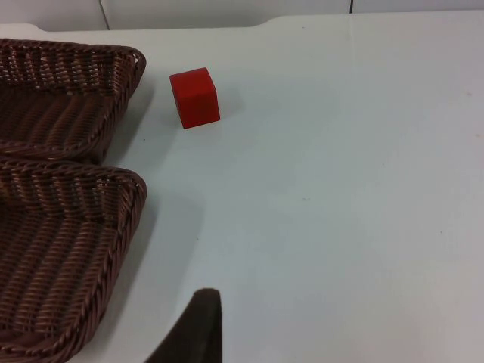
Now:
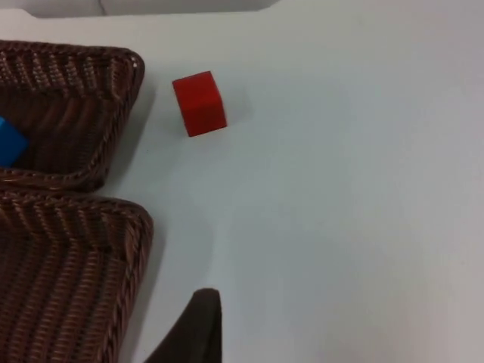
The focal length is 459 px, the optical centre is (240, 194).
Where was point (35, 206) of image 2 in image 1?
[33, 175]
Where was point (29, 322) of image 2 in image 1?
[18, 285]
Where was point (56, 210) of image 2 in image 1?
[53, 179]
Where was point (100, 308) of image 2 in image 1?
[90, 272]
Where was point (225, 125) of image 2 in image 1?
[219, 118]
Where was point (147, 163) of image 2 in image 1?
[143, 151]
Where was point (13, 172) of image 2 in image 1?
[16, 143]
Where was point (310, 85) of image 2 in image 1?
[299, 88]
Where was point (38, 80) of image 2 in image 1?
[43, 78]
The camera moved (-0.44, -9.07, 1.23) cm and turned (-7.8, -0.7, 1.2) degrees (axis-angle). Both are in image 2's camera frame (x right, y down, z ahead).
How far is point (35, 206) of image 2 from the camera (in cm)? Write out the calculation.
In image 1: (33, 175)
Lens distortion: small
Corrected for the turn = (33, 175) rotated by (7.8, 0.7, -1.2) degrees = (36, 116)
Parallax in y = 116 − 206 = -90 px
Pixels from centre = 116 − 194 = -78 px
Depth = (focal length × move down − pixels from centre × move ahead) / parallax = (459 × (-9.07) − (-78) × 1.23) / (-90) = (-4163.13 − (-95.94)) / (-90) = -4067.19 / (-90) = 45.2 cm
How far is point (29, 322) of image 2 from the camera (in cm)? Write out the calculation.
In image 1: (18, 285)
Lens distortion: small
Corrected for the turn = (18, 285) rotated by (7.8, 0.7, -1.2) degrees = (30, 225)
Parallax in y = 225 − 322 = -97 px
Pixels from centre = 225 − 194 = 31 px
Depth = (focal length × move down − pixels from centre × move ahead) / parallax = (459 × (-9.07) − 31 × 1.23) / (-97) = (-4163.13 − 38.13) / (-97) = -4201.26 / (-97) = 43.3 cm
